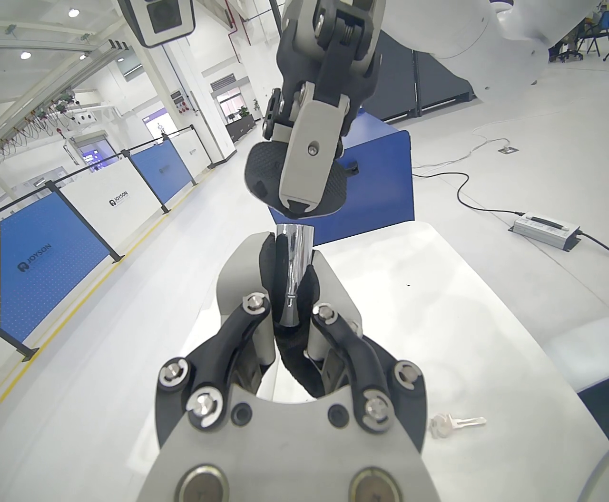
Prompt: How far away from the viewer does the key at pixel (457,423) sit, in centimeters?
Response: 25.5

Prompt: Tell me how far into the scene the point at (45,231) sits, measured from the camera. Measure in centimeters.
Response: 229.6

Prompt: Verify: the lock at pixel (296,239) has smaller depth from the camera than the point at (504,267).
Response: yes

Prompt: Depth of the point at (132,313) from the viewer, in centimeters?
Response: 187.6

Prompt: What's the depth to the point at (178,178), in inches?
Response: 184.7

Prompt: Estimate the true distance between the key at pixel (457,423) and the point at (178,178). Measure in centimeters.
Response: 542.4

